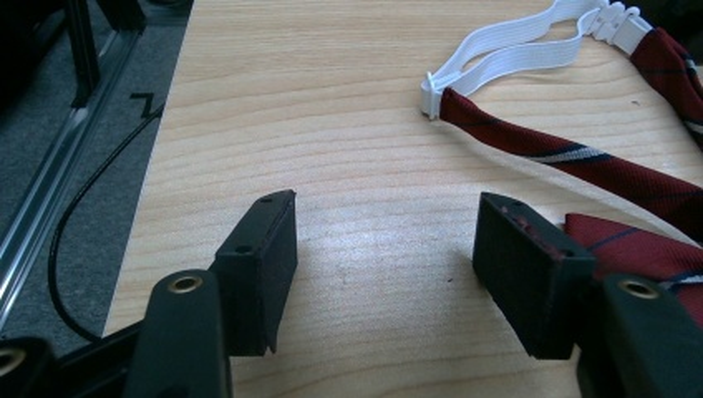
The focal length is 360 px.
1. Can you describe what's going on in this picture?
A black two-fingered gripper is held open over a light wood-grain tabletop. On the right lies a dark red striped tie with a white elastic strap and plastic clips. Beyond the table's left edge there is a grey floor with a black cable and a metal rail.
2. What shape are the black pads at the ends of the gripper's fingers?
Roughly rectangular blocks
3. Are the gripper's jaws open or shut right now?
The gripper is open, with a clear gap between its jaws.
4. Give me the depth of point (x=677, y=239).
Approximately 0.105 metres
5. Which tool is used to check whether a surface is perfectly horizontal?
A spirit level
6. Can you tell me whether the white strap at (x=514, y=45) or point (x=73, y=135) is closer to the camera?
The white strap at (x=514, y=45)
7. camera to point (x=387, y=218) distance pls
Approximately 0.116 metres
8. What depth would a depth sensor at the camera report for point (x=113, y=106)?
Approximately 0.979 metres
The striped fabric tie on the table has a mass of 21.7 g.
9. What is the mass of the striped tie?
21.7 g
